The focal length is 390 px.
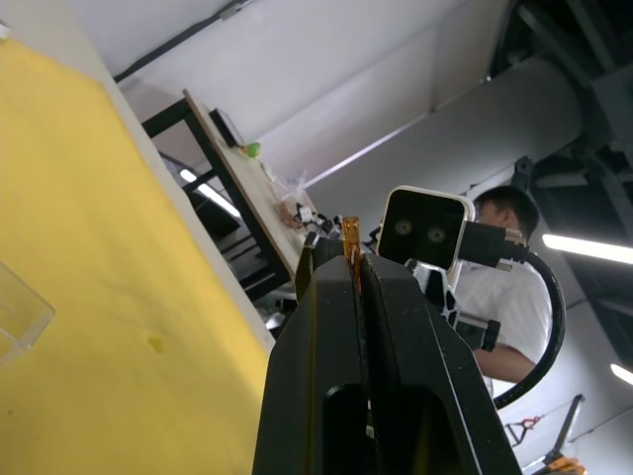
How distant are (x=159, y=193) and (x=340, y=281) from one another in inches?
22.97

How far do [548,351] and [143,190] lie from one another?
518 millimetres

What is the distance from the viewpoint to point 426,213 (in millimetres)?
207

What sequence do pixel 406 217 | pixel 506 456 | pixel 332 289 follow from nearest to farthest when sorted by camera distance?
pixel 506 456
pixel 332 289
pixel 406 217

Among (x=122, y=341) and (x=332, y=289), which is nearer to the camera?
(x=332, y=289)

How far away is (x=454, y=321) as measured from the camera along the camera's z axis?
200 millimetres

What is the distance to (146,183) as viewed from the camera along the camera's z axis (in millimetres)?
574

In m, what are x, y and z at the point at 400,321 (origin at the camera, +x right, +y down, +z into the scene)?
(0.015, 0.014, 0.067)

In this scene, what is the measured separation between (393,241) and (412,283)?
0.14 m

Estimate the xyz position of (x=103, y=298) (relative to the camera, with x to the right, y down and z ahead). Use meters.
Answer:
(-0.169, 0.048, 0.309)

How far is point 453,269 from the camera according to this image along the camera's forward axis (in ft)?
0.69

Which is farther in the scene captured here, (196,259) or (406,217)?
(196,259)

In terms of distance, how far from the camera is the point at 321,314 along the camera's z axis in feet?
0.22

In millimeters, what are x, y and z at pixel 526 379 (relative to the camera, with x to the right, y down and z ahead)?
(99, 66, 181)

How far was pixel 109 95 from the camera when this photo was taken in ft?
2.15

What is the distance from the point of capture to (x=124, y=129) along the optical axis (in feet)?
2.04

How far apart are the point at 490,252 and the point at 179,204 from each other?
56.3 centimetres

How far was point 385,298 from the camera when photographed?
7.2 cm

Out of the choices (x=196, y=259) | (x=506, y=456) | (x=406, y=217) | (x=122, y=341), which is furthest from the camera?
(x=196, y=259)

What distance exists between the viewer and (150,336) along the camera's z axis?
0.34 metres

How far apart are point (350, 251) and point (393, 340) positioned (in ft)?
0.12

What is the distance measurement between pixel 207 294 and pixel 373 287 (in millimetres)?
489

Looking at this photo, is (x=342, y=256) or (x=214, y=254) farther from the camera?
(x=214, y=254)
